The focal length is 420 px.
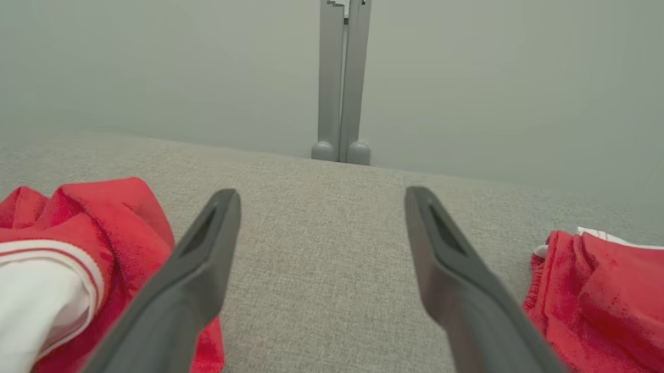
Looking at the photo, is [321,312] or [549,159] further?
[549,159]

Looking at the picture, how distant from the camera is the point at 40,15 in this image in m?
0.597

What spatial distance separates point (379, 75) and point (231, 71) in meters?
0.220

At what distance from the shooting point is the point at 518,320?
0.073 m

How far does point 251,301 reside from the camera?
224 mm

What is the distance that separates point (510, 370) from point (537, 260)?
22.2 cm

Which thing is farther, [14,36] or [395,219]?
[14,36]

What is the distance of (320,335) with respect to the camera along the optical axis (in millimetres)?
211

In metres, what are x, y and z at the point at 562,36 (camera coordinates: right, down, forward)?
(0.297, -0.193, 0.539)

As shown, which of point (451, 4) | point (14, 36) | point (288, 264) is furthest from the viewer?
point (14, 36)

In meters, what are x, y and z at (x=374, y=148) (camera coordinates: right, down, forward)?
(0.066, -0.060, 0.657)

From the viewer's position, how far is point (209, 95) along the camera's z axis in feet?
2.087

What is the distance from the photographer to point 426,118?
620 millimetres

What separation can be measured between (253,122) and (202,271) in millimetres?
591

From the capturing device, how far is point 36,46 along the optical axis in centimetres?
62.4

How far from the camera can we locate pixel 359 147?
651 millimetres

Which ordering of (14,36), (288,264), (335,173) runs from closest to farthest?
1. (288,264)
2. (335,173)
3. (14,36)

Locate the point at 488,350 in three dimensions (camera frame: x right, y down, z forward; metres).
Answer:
(0.025, 0.026, 0.070)

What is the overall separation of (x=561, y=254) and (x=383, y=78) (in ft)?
1.390

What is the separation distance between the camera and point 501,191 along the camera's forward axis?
1.146 feet

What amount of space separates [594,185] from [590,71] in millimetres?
179

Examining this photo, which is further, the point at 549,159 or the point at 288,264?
the point at 549,159

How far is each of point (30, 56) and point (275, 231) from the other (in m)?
0.627
